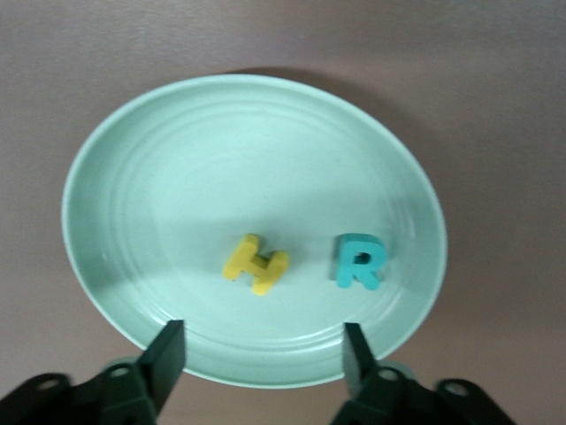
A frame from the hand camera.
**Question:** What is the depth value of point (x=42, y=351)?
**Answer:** Approx. 0.28 m.

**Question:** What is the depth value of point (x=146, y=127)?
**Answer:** Approx. 0.16 m.

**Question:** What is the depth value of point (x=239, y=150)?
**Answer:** Approx. 0.17 m.

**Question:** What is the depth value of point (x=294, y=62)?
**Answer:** Approx. 0.16 m.

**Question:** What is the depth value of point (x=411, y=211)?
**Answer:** Approx. 0.18 m.

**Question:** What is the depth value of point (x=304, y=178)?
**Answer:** Approx. 0.18 m.

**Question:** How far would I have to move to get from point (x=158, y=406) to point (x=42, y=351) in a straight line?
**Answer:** Approx. 0.22 m.

